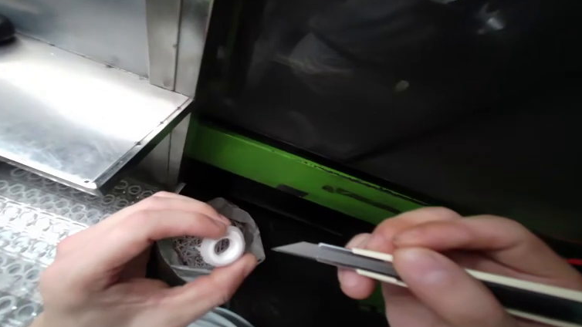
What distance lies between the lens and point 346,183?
60.3cm

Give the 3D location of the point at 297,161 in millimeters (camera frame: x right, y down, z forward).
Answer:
(12, -9, 552)

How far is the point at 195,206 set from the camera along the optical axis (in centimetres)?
13.3

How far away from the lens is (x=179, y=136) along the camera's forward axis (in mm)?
316

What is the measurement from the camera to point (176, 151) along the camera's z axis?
1.175ft

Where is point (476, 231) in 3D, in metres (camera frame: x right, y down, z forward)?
(0.073, 0.036, 0.119)

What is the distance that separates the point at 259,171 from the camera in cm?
63.5

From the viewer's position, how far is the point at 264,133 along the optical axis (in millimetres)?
496

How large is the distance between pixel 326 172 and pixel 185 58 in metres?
0.443

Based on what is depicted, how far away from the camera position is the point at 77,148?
6.28 inches

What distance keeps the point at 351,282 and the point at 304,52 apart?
2.368 ft

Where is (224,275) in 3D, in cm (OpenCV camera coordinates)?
(-3.6, 7.8, 13.1)

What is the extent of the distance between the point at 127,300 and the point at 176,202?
5.9cm

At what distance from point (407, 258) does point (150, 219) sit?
0.110m

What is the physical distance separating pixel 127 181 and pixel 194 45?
0.466 meters

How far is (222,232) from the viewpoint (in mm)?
128

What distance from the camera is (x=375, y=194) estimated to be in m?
0.619
